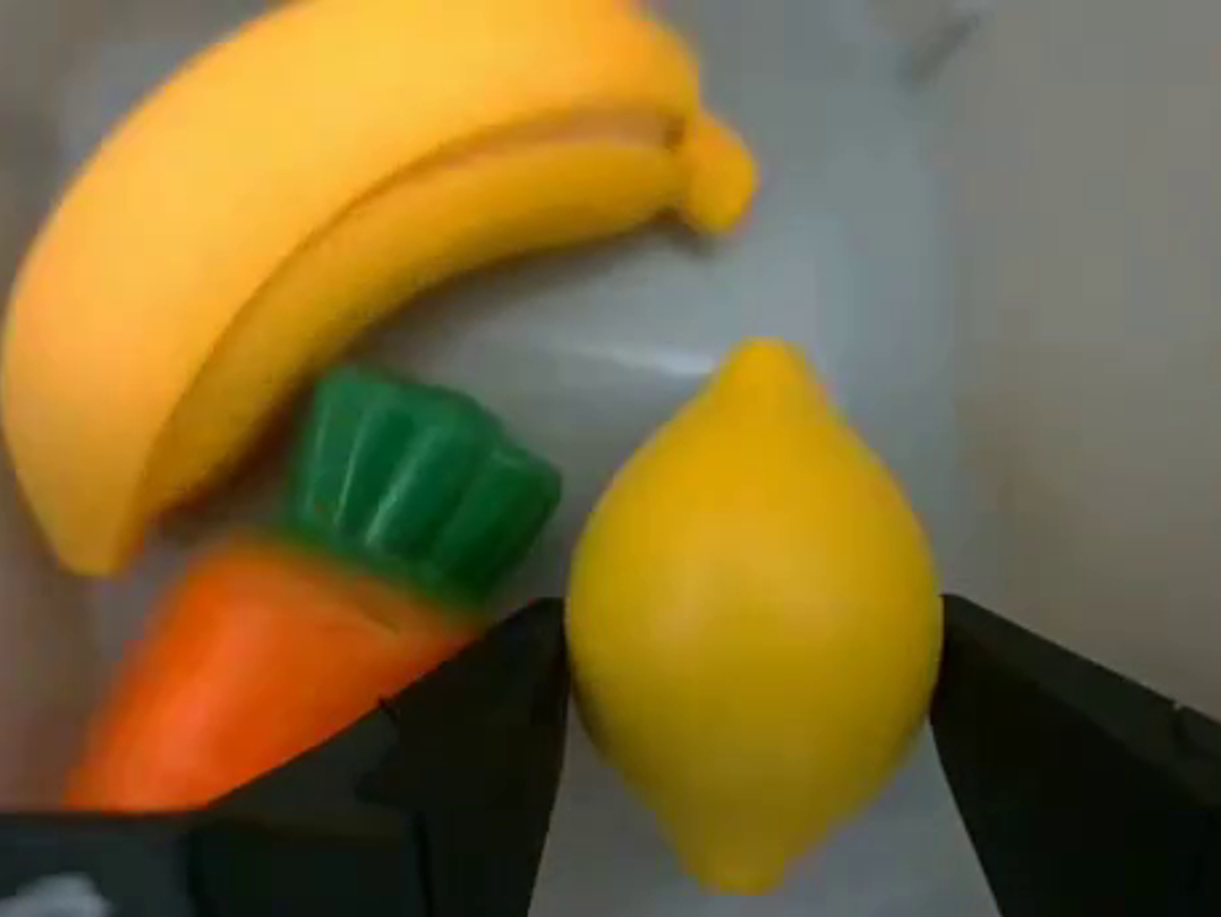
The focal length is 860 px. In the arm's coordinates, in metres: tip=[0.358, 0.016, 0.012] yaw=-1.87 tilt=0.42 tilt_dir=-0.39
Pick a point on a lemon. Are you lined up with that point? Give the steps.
Lemon: at (755, 641)
Where the gripper would land: (744, 632)
Error right in the image: about -0.003 m
Error up in the image: about 0.002 m
Image right, in the arm's axes = (cos(yaw), sin(yaw)) = (cos(-1.87), sin(-1.87)) = (-0.295, -0.956)
Image up, in the arm's axes = (-sin(yaw), cos(yaw)) = (0.956, -0.295)
Move = error right * image right + error up * image up = -0.003 * (-0.295, -0.956) + 0.002 * (0.956, -0.295) = (0.003, 0.002) m
Target = tip + move = (0.358, 0.016) + (0.003, 0.002) = (0.361, 0.018) m
Distance to move = sqrt(0.003^2 + 0.002^2) = 0.004 m
Lined up (within 0.02 m)? 0.004 < 0.02, so yes
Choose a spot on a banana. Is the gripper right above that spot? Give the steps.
Banana: at (310, 198)
Where the gripper would land: (744, 632)
Error right in the image: about -0.049 m
Error up in the image: about 0.047 m
Image right, in the arm's axes = (cos(yaw), sin(yaw)) = (cos(-1.87), sin(-1.87)) = (-0.295, -0.956)
Image up, in the arm's axes = (-sin(yaw), cos(yaw)) = (0.956, -0.295)
Move = error right * image right + error up * image up = -0.049 * (-0.295, -0.956) + 0.047 * (0.956, -0.295) = (0.059, 0.033) m
Target = tip + move = (0.358, 0.016) + (0.059, 0.033) = (0.417, 0.049) m
Distance to move = sqrt(0.059^2 + 0.033^2) = 0.068 m
Lined up (within 0.02 m)? 0.068 >= 0.02, so no
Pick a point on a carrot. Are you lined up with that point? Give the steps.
Carrot: at (259, 665)
Where the gripper would land: (744, 632)
Error right in the image: about -0.053 m
Error up in the image: about -0.002 m
Image right, in the arm's axes = (cos(yaw), sin(yaw)) = (cos(-1.87), sin(-1.87)) = (-0.295, -0.956)
Image up, in the arm's axes = (-sin(yaw), cos(yaw)) = (0.956, -0.295)
Move = error right * image right + error up * image up = -0.053 * (-0.295, -0.956) + (-0.002) * (0.956, -0.295) = (0.014, 0.051) m
Target = tip + move = (0.358, 0.016) + (0.014, 0.051) = (0.372, 0.067) m
Distance to move = sqrt(0.014^2 + 0.051^2) = 0.053 m
Lined up (within 0.02 m)? 0.053 >= 0.02, so no
